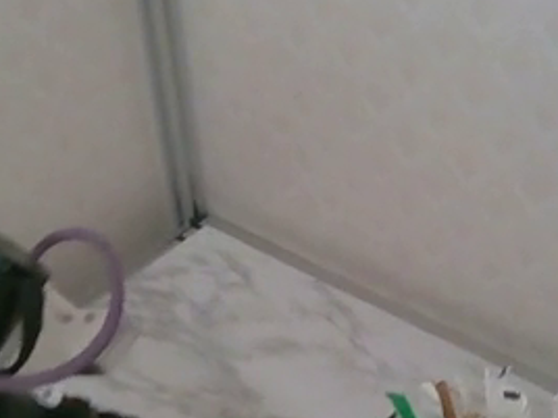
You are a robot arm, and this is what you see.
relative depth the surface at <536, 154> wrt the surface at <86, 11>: -16.5 centimeters
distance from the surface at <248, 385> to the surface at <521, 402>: 35.8 centimeters
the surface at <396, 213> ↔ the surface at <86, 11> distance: 37.2 centimeters
